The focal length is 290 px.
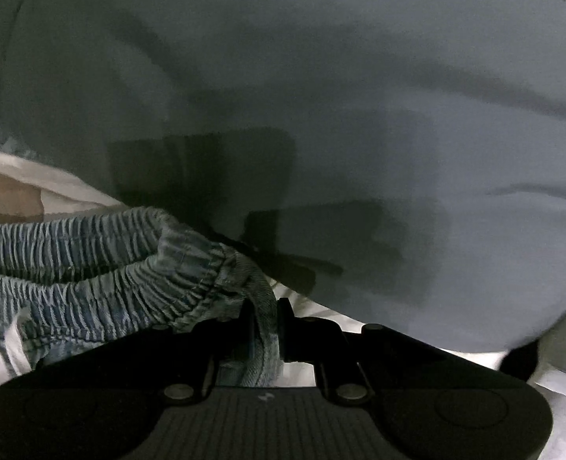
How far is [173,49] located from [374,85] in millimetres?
94

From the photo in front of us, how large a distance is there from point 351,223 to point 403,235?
0.026m

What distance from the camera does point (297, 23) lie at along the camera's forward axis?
0.094 meters

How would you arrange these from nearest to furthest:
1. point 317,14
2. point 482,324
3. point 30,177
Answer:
point 317,14, point 482,324, point 30,177

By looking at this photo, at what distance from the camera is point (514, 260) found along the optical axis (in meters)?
0.115

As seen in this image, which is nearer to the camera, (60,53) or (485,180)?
(485,180)

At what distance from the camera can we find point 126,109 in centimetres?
14.4

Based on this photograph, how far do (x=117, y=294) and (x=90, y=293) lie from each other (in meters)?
0.017

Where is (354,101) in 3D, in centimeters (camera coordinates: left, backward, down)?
(-2.9, -10.6, -5.1)

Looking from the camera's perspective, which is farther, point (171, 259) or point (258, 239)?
point (258, 239)

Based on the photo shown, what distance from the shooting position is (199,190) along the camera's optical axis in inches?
6.29

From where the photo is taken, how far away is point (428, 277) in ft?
0.443

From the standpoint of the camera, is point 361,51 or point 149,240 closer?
point 361,51

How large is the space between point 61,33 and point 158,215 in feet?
0.498

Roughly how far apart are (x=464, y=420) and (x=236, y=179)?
13.7 centimetres

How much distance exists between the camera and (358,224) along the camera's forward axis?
0.440 ft

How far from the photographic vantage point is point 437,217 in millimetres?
119

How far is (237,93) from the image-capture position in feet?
0.391

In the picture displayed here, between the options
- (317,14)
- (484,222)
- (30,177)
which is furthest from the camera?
(30,177)

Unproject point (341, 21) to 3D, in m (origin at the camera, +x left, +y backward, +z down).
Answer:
(-0.023, -0.089, -0.080)

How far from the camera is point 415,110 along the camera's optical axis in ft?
0.329

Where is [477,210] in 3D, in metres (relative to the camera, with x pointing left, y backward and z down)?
(-0.089, -0.111, -0.009)

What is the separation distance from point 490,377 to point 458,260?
3.32 inches
